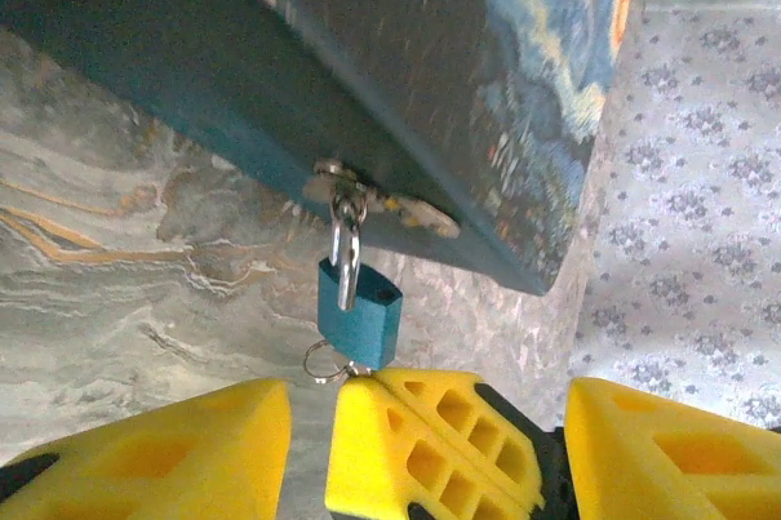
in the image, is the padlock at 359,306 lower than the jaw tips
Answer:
nope
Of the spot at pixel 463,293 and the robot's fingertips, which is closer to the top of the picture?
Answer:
the spot at pixel 463,293
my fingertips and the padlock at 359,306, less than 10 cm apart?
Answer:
yep
